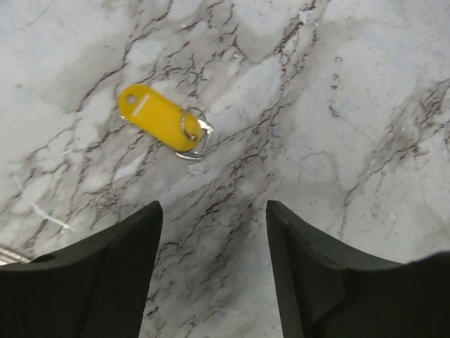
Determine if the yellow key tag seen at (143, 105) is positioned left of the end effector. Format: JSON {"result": true}
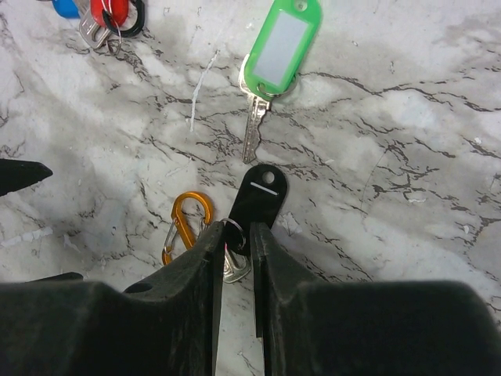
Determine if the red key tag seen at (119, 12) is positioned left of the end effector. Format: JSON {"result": true}
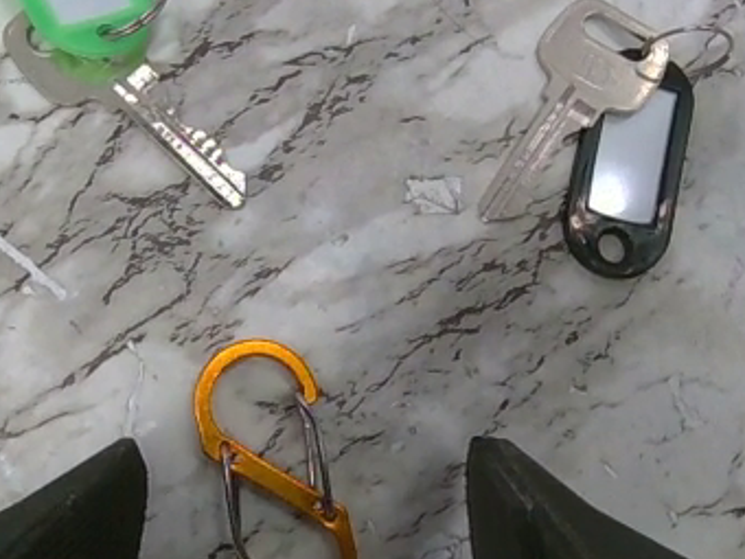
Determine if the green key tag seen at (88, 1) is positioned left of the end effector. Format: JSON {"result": true}
